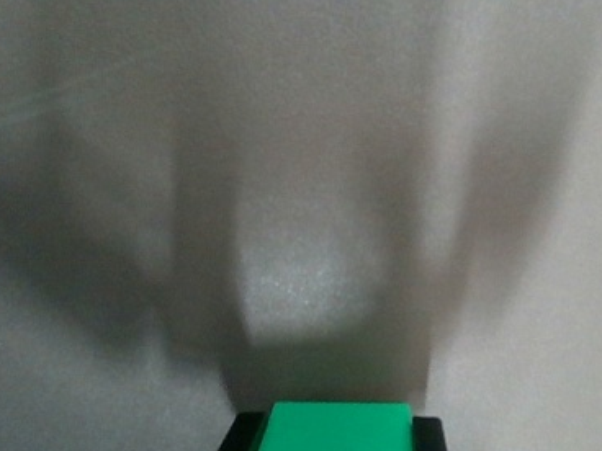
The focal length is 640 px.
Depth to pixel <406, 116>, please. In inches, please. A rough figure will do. It's 6 in away.
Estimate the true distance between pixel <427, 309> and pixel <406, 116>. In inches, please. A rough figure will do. About 2 in, straight-line.
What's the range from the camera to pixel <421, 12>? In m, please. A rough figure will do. 0.13 m or so.
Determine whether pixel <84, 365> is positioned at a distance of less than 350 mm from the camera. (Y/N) Y
